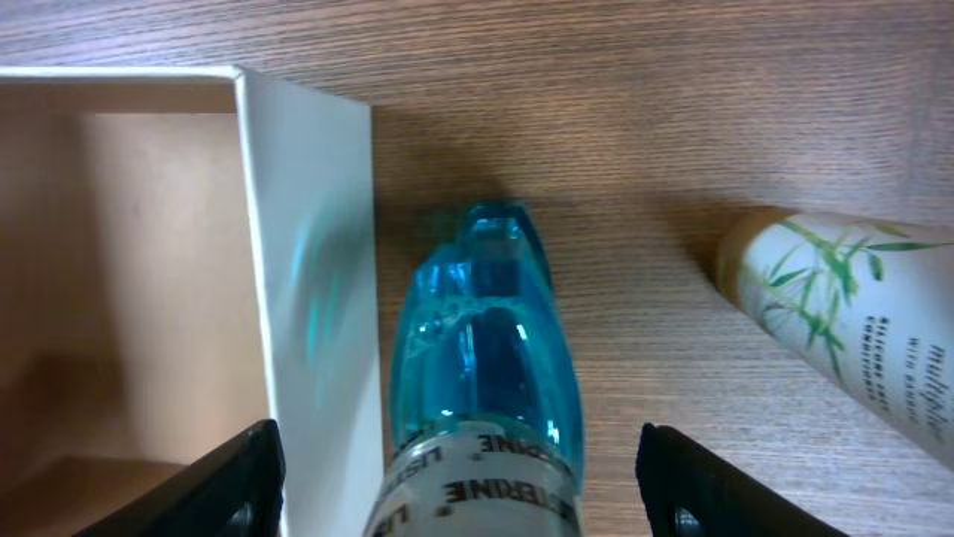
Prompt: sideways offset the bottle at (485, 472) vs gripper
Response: Right: 0.2 cm

